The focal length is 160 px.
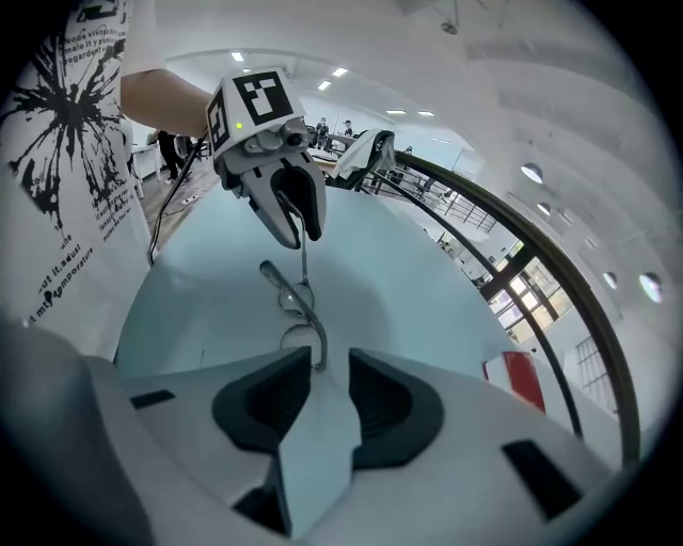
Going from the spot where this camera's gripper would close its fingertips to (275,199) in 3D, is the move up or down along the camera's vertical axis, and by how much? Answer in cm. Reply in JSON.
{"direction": "up", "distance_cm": 13.0}

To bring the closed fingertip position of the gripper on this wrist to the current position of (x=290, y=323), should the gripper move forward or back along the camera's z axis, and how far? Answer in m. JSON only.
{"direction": "forward", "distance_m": 0.100}

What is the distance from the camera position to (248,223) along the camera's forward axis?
0.342m

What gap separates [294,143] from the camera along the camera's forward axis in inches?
5.75

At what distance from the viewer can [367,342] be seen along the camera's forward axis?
21.4 cm

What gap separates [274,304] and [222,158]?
0.191m

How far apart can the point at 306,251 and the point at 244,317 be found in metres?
0.178

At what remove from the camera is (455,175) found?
605mm

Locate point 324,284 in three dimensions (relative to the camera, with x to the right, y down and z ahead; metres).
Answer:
(-0.016, 0.023, 0.274)

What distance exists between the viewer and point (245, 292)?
21.9 centimetres

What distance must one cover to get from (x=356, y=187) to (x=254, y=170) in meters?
0.920

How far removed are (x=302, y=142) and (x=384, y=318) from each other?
27.2cm

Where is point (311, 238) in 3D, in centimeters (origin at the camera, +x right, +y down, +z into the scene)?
(-3.0, -4.2, 20.2)

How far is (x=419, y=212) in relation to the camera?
3.816 meters

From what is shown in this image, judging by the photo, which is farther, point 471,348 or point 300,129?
point 471,348

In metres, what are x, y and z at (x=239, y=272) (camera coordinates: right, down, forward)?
(-0.154, 0.002, 0.241)

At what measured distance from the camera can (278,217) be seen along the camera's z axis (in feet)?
0.539

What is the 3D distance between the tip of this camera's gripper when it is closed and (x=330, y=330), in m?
0.112

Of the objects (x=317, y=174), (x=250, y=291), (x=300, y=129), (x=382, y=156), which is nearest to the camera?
(x=300, y=129)

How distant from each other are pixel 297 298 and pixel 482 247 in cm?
651.0

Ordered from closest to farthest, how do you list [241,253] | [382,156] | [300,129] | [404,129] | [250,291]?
[300,129] < [250,291] < [241,253] < [382,156] < [404,129]

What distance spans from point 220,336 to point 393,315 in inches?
10.20

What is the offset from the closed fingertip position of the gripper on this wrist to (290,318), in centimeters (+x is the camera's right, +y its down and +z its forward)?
(-5.2, 1.2, 10.5)

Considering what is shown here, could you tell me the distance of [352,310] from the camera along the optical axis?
248 mm

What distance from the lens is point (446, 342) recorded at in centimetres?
24.3

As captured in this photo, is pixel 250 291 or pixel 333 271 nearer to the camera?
pixel 250 291

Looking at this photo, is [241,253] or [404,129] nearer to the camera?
[241,253]
